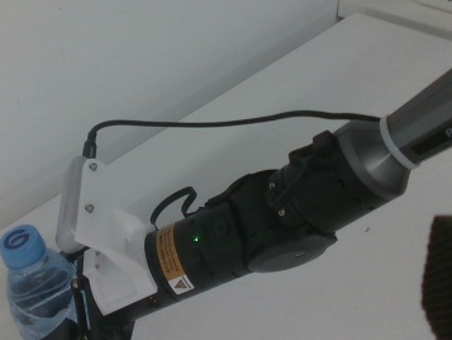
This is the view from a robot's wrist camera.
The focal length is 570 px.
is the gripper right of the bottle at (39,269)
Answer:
Yes.
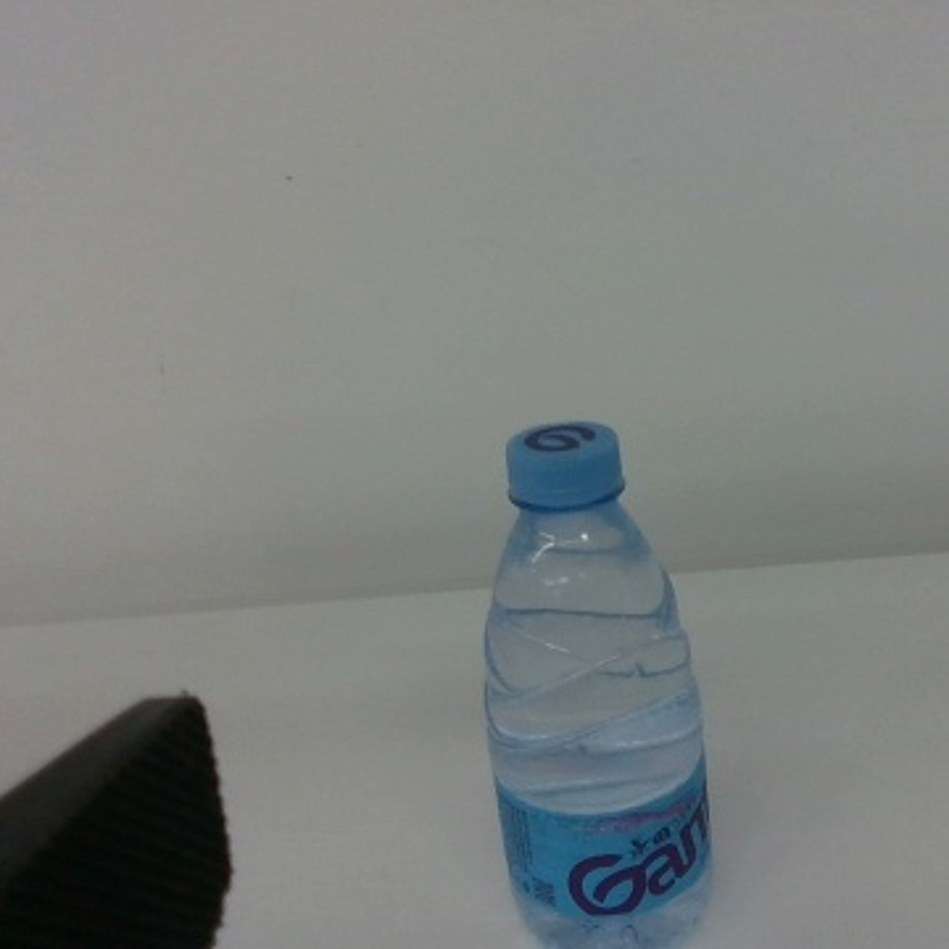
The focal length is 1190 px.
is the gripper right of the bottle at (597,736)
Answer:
Yes.
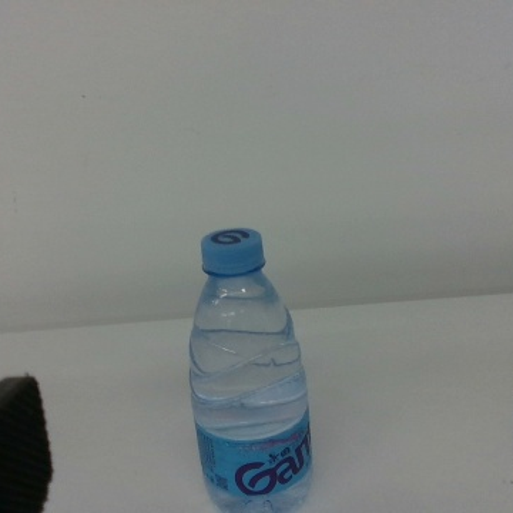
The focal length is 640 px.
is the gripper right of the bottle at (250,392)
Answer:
Yes.
